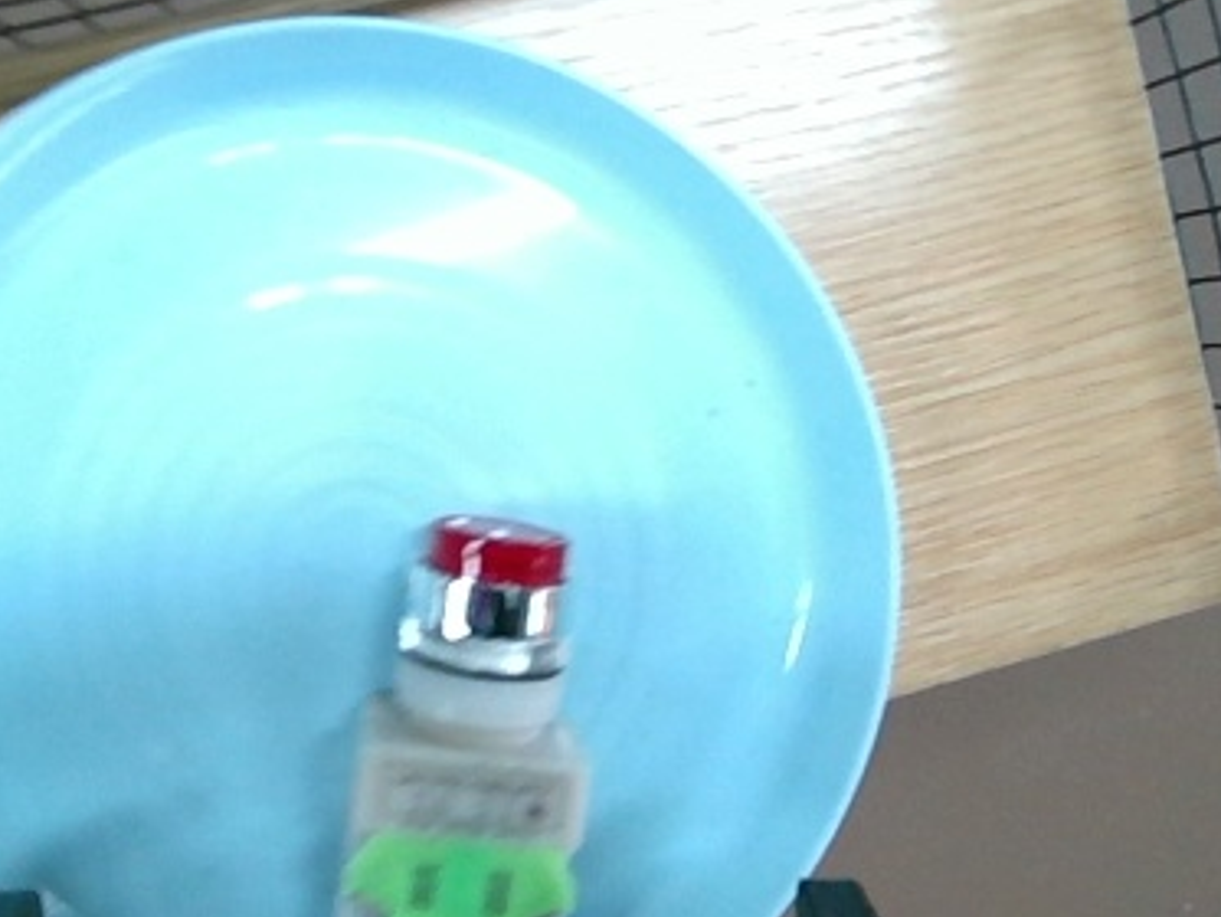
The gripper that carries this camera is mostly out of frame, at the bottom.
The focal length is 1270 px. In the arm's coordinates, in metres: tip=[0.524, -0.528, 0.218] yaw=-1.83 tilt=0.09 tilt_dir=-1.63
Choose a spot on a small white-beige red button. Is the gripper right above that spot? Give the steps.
Small white-beige red button: at (473, 764)
Where the gripper would land: (422, 816)
Gap right in the image ≈ 0.008 m
Gap up in the image ≈ 0.008 m
Image right, in the arm's axes = (cos(yaw), sin(yaw)) = (cos(-1.83), sin(-1.83)) = (-0.256, -0.967)
Image up, in the arm's axes = (-sin(yaw), cos(yaw)) = (0.967, -0.256)
Move = gap right × image right + gap up × image up = 0.008 × (-0.256, -0.967) + 0.008 × (0.967, -0.256) = (0.006, -0.010) m
Goal = tip + move = (0.524, -0.528) + (0.006, -0.010) = (0.530, -0.538) m
Length of the move = √(0.006² + (-0.010)²) = 0.012 m
Lined up (within 0.02 m)? 0.012 < 0.02, so yes
